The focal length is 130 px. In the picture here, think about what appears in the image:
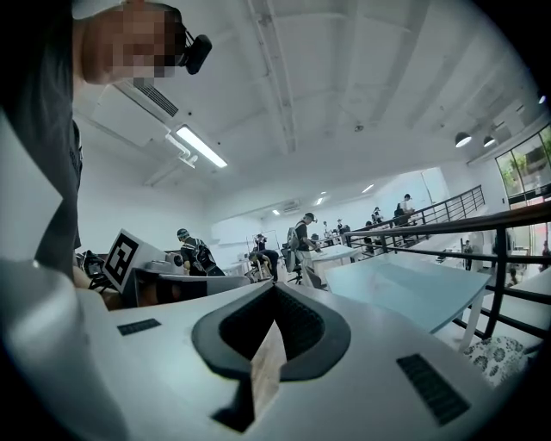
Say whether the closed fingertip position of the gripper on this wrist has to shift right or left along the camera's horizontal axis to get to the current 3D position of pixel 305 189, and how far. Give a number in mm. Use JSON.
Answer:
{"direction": "right", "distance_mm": 846}

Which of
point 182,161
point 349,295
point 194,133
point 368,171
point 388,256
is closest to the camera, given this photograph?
point 349,295

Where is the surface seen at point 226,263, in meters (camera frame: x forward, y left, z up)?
(4.105, 1.578, -1.510)

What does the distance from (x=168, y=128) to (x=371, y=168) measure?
4.590 m

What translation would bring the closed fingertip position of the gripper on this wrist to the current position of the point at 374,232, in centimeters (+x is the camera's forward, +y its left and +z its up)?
(150.2, -148.6, -14.8)

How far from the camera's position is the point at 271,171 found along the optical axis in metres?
3.525

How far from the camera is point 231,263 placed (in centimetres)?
433.2

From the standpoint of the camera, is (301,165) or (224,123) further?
(301,165)

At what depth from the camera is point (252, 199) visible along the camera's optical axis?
3555mm

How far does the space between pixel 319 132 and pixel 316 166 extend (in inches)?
38.47

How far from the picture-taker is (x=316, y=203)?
5.821m

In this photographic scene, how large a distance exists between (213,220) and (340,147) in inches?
169.83

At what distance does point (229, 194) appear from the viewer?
3697mm

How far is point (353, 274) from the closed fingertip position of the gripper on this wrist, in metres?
1.324

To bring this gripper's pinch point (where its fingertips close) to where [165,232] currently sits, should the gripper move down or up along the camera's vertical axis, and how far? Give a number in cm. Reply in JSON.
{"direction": "down", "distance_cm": 25.6}

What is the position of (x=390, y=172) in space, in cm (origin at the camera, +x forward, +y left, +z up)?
(291.9, -342.5, 136.7)

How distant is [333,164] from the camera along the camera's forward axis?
10.678 ft

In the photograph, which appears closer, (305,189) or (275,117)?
(275,117)

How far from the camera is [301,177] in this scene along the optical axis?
3.381m

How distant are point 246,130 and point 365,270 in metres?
3.134

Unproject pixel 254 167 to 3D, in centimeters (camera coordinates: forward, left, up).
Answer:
(362.7, 56.5, 151.7)

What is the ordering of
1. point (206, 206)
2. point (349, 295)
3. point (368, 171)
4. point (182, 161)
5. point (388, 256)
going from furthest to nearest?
point (206, 206) > point (368, 171) > point (182, 161) > point (388, 256) > point (349, 295)

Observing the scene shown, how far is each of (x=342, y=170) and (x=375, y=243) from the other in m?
2.336

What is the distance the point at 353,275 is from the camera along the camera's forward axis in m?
1.054

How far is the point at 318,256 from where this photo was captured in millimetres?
2423

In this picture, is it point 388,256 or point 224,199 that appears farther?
point 224,199

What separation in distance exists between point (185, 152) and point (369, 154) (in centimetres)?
450.7
